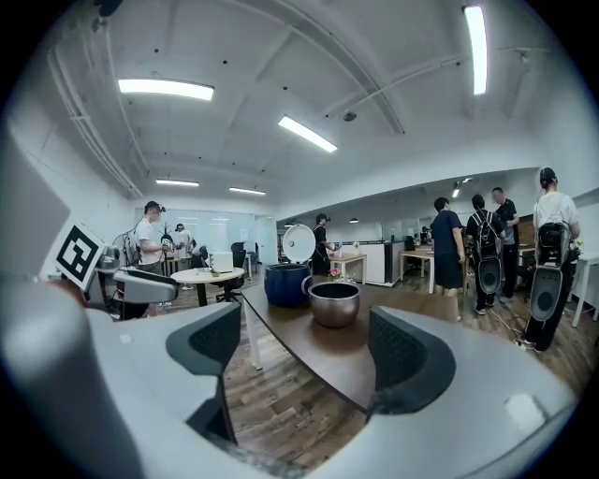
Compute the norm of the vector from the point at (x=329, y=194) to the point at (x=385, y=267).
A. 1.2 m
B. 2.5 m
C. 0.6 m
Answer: B
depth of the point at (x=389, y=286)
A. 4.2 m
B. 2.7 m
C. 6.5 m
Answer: B
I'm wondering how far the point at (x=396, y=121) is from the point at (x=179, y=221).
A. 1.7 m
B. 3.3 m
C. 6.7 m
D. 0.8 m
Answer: C
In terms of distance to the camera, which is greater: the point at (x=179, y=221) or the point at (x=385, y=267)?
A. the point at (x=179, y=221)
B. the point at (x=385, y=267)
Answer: A
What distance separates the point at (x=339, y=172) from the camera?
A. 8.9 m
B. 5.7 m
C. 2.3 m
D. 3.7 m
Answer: D
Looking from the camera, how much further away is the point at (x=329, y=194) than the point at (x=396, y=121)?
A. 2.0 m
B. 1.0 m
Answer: A
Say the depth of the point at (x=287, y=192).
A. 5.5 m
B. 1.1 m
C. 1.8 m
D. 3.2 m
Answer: A
